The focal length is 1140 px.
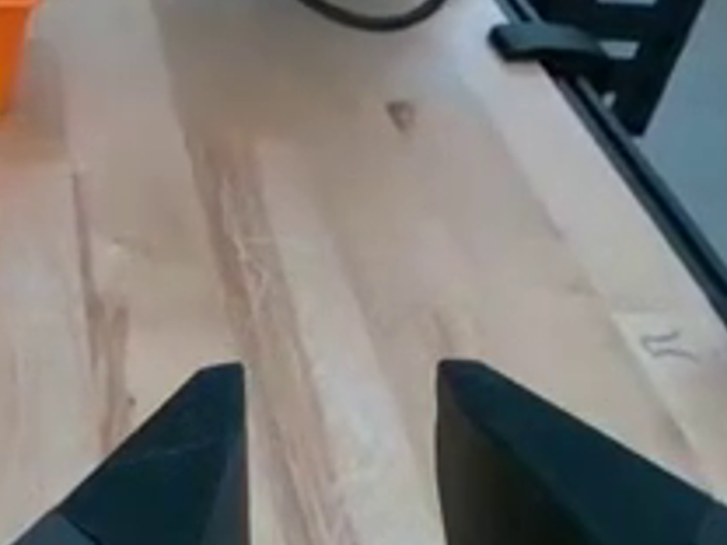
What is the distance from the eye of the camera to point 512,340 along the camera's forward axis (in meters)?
0.402

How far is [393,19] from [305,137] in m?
0.120

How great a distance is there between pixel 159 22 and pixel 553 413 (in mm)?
454

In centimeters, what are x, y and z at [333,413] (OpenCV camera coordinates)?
(-1.0, 4.4, 35.7)

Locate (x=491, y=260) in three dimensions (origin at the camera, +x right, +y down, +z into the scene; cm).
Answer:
(4.6, -0.5, 43.4)

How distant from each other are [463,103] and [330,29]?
7.8 centimetres

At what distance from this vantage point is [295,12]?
55.2cm

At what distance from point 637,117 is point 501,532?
80.5 centimetres

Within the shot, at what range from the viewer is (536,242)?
17.61 inches

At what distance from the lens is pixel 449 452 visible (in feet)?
0.332

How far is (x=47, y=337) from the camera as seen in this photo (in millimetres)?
354

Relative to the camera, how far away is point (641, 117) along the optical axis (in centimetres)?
86.1

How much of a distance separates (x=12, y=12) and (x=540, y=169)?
22.6 cm

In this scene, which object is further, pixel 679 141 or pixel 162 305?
pixel 679 141

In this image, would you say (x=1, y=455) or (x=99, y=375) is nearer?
(x=1, y=455)

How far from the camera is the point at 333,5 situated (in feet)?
1.854

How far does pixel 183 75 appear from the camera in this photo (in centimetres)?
48.6

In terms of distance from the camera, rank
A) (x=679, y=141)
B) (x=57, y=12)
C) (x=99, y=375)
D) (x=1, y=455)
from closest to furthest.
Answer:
(x=1, y=455)
(x=99, y=375)
(x=57, y=12)
(x=679, y=141)

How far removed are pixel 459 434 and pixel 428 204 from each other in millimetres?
357

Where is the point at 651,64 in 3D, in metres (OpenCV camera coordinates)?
(0.203, -0.150, 0.831)

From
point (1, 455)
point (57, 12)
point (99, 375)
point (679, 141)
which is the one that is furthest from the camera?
point (679, 141)

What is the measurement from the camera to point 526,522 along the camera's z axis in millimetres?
84
